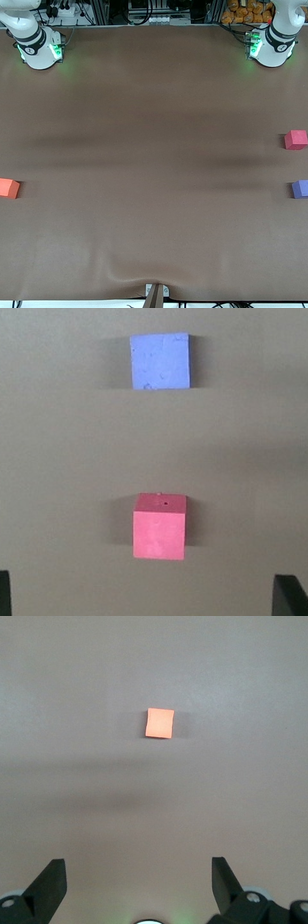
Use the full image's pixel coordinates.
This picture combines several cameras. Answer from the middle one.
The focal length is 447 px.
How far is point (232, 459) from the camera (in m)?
0.557
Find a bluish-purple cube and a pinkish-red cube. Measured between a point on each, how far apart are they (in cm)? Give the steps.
Bluish-purple cube: at (161, 362), depth ≈ 47.7 cm
Pinkish-red cube: at (161, 525), depth ≈ 51.9 cm
Gap across the image ≈ 18.3 cm
Depth gap = 51.9 − 47.7 = 4.2 cm
Distance = √(gap across the image² + depth gap²) = √(18.3² + 4.2²) = 18.8 cm
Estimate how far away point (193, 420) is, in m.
0.549
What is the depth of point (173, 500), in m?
0.555
